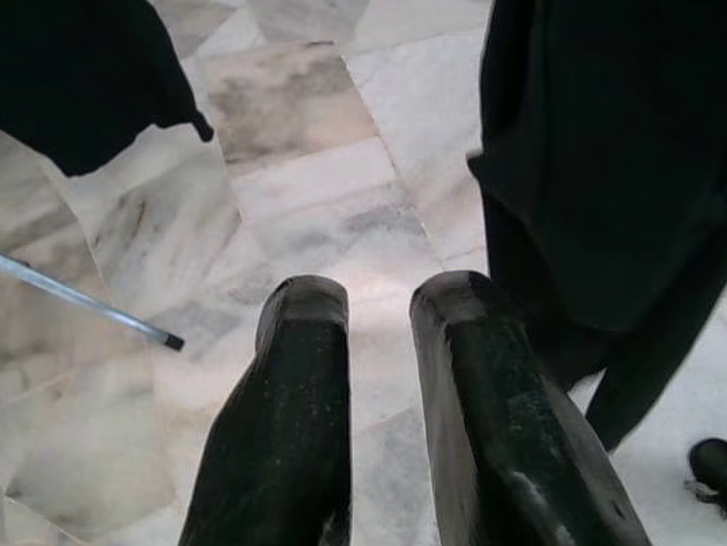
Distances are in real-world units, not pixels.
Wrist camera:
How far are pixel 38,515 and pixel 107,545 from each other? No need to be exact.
15 cm.
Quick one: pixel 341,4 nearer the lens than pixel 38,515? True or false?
False.
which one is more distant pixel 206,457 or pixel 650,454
Pixel 650,454.
